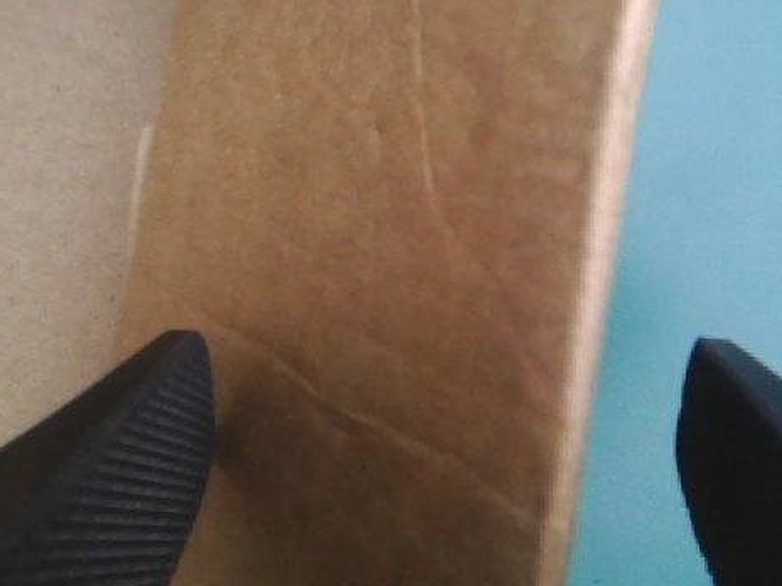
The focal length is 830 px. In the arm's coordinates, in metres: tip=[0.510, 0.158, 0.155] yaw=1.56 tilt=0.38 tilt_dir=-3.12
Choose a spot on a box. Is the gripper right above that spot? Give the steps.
Box: at (407, 63)
Going straight down, the gripper lands at: (447, 393)
Error right in the image ≈ -0.006 m
Error up in the image ≈ 0.045 m
Image right, in the arm's axes = (cos(yaw), sin(yaw)) = (cos(1.56), sin(1.56)) = (0.011, 1.000)
Image up, in the arm's axes = (-sin(yaw), cos(yaw)) = (-1.000, 0.011)
Move = error right · image right + error up · image up = -0.006 · (0.011, 1.000) + 0.045 · (-1.000, 0.011) = (-0.045, -0.006) m
Target = tip + move = (0.510, 0.158) + (-0.045, -0.006) = (0.465, 0.152) m
Distance to move = √((-0.045)² + (-0.006)²) = 0.045 m
Lined up (within 0.02 m)? 0.045 ≥ 0.02, so no
